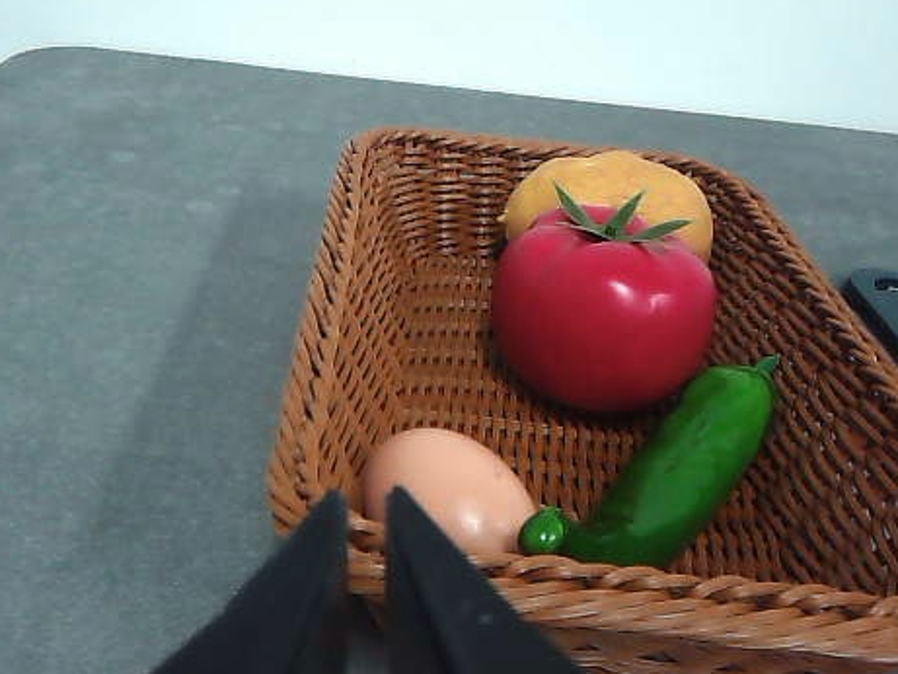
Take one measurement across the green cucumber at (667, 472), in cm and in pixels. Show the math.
Actual span ≈ 3.1 cm
Edge pixels: (644, 445), (710, 521)
Apparent span = √((710 - 644)² + (521 - 445)²) = 101 px
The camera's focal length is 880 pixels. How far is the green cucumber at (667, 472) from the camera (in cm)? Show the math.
Depth = focal length × actual span / apparent span = 880 × 3.1 / 101 = 27.0 cm
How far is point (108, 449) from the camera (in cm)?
31.4
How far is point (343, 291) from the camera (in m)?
0.30
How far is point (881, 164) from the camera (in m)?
0.66
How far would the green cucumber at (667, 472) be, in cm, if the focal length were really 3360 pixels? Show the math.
Depth = focal length × actual span / apparent span = 3360 × 3.1 / 101 = 103.1 cm
